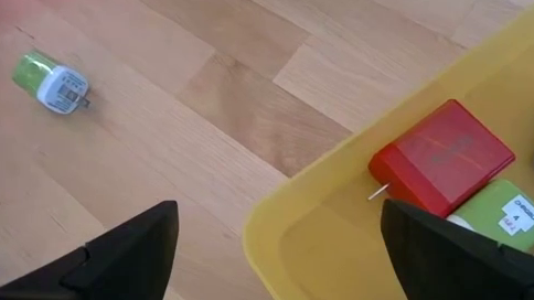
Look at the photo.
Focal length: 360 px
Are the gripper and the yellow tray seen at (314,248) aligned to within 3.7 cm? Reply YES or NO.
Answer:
NO
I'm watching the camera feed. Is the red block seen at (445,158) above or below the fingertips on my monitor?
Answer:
above
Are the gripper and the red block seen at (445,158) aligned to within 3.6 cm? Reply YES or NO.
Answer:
NO
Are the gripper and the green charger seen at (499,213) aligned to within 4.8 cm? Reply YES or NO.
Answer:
NO
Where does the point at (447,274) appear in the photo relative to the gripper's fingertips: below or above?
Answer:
below
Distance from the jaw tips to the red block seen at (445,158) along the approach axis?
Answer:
about 7.6 cm
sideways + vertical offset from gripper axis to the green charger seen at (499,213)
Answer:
10.6 cm right / 2.8 cm down
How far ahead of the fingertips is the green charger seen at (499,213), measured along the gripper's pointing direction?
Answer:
about 5.2 cm
